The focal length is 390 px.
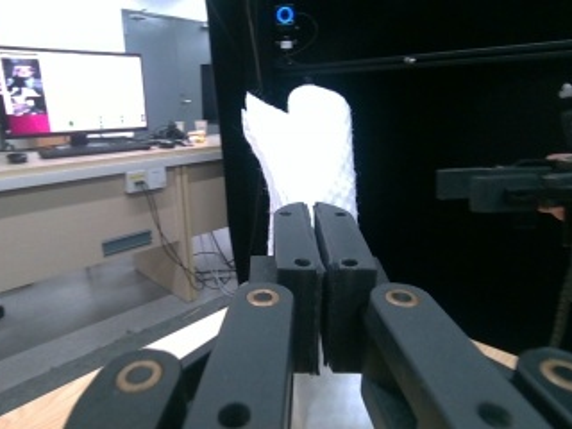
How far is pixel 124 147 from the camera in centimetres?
162.5

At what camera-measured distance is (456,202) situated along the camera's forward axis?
3.818 feet

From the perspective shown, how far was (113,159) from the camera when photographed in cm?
147.3

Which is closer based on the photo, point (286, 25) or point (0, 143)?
point (286, 25)

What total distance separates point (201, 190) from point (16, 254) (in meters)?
0.743

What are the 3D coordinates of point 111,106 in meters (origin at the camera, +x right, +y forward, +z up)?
(-0.788, 1.714, 0.488)

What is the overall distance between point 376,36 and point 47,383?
157.9 cm

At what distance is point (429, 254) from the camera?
125.7cm

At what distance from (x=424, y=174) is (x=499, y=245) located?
293 mm

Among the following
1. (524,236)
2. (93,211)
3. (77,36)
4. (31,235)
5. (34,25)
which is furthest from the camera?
(77,36)

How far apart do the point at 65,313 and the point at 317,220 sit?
6.386 ft

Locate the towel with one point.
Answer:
(306, 152)

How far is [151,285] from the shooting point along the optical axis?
200.6cm

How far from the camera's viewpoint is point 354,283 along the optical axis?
0.080 metres

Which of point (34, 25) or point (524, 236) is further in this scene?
point (34, 25)

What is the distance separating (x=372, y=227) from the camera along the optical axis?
1.380 metres

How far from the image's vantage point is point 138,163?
4.889 ft

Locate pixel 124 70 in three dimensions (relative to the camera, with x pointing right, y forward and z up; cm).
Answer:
(-73.4, 172.3, 65.2)
